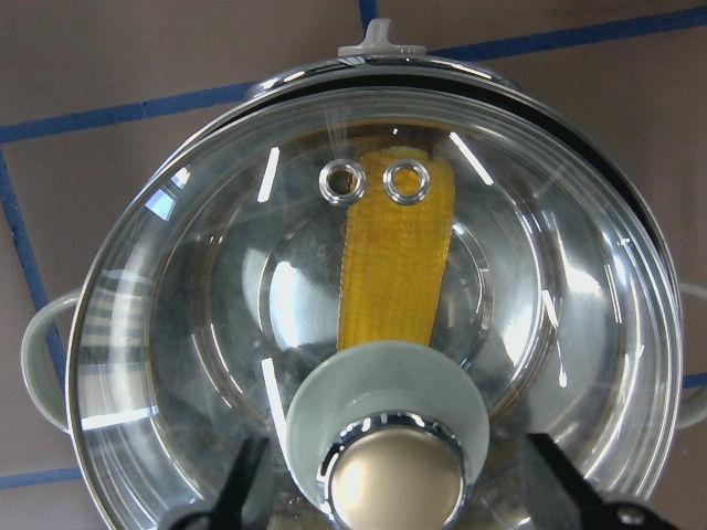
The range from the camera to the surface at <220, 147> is 7.3 inches.
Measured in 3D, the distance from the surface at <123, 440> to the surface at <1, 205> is 7.8 inches.
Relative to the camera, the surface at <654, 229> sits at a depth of 7.5 inches.
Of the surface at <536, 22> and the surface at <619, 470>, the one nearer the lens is the surface at <619, 470>.
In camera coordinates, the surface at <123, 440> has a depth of 8.3 inches.
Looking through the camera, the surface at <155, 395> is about 8.8 inches away.
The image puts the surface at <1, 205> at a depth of 12.5 inches.
